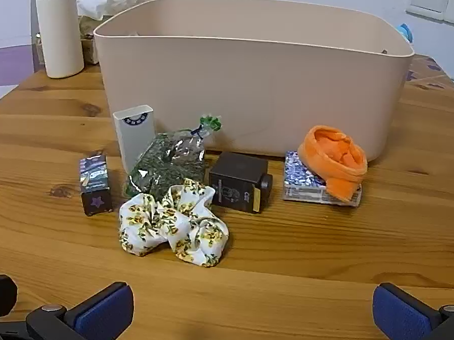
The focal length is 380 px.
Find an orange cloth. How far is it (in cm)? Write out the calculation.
Location: (329, 153)
Endpoints: (307, 134), (359, 184)
Size in pixels = √((359 − 307)² + (184 − 134)²) = 72 px
True size ≈ 5.7 cm
Distance = focal length × true size / size in pixels = 380 × 5.7 / 72 = 30.1 cm
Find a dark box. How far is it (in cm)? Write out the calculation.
Location: (239, 178)
Endpoints: (209, 175), (271, 188)
Size in pixels = √((271 − 209)² + (188 − 175)²) = 63 px
True size ≈ 4.9 cm
Distance = focal length × true size / size in pixels = 380 × 4.9 / 63 = 29.6 cm
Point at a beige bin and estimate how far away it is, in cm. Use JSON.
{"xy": [281, 69], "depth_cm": 28.9}
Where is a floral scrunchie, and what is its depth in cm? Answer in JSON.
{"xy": [183, 221], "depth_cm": 25.2}
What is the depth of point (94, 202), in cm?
28.2
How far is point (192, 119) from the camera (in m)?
0.332
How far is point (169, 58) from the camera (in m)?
0.290
